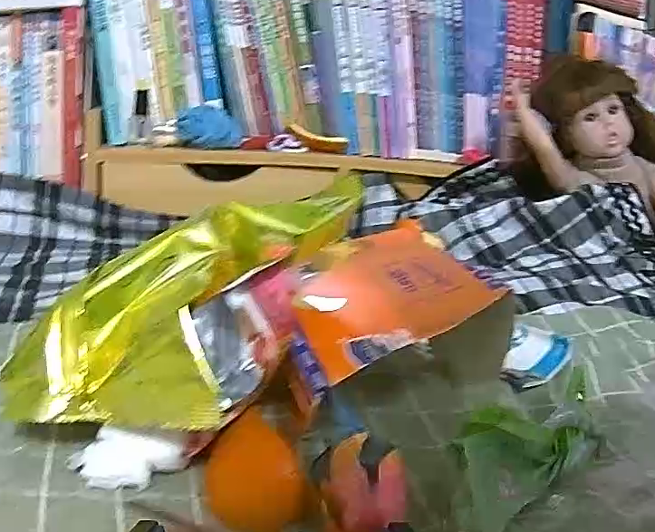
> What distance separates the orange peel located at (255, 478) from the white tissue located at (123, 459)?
0.055 m.
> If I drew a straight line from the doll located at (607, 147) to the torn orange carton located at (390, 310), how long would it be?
0.451 m.
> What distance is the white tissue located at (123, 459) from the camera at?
0.245 m.
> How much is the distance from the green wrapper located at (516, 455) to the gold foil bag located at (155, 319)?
0.146 m.
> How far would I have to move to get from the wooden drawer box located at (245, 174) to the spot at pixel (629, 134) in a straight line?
0.387 m.
